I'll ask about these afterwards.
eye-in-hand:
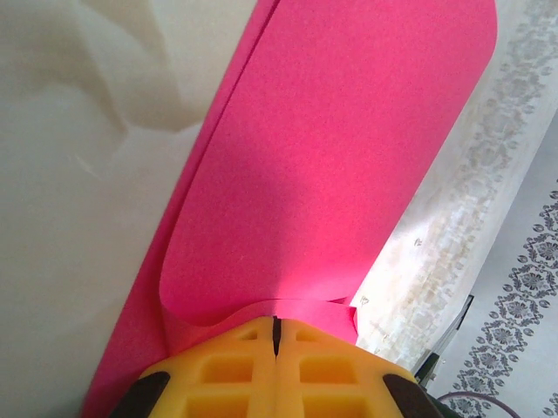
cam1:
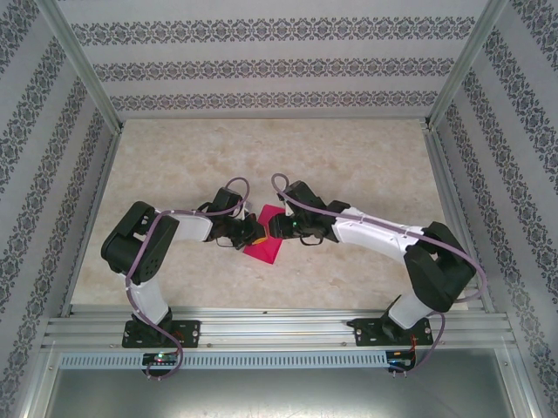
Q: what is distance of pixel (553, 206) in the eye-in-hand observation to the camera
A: 54.7 cm
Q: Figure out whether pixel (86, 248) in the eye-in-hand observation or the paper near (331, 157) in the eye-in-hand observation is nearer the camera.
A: pixel (86, 248) in the eye-in-hand observation
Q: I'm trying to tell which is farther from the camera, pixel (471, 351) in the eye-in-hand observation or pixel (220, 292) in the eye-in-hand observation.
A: pixel (471, 351) in the eye-in-hand observation
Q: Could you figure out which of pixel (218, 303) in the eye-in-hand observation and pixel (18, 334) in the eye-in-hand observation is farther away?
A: pixel (218, 303) in the eye-in-hand observation
